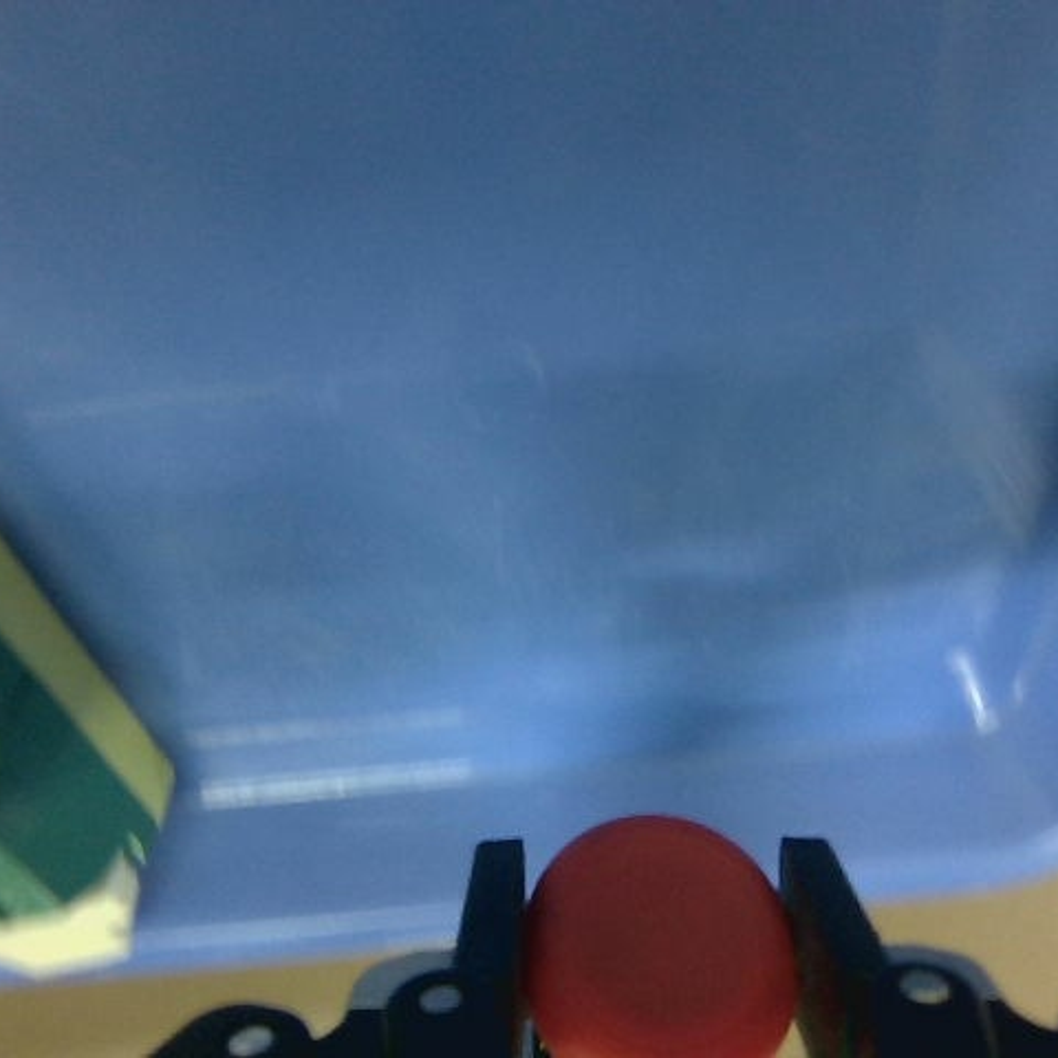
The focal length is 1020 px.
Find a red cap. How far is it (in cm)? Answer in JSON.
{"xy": [660, 957], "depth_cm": 12.8}
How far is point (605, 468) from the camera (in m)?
0.200
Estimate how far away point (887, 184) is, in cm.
16.7
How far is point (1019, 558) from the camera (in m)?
0.222
